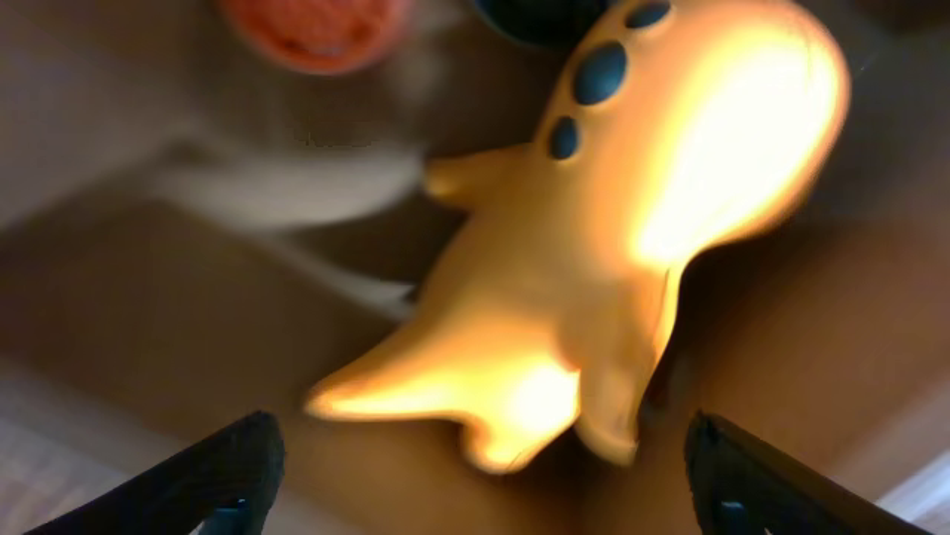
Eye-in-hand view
Prompt: To slide the yellow toy at (668, 164) to the horizontal centre of the photo, which way should it move, left or right?
Response: left

Prompt: Horizontally in the camera view, the space between the yellow toy at (668, 164) and the orange toy at (318, 36) lies on which side of the yellow toy at (668, 164), left or right?
Response: left

Prompt: If you cropped rows off the top of the photo one at a time, which of the orange toy at (318, 36) or the yellow toy at (668, 164) would disappear first?
Response: the orange toy

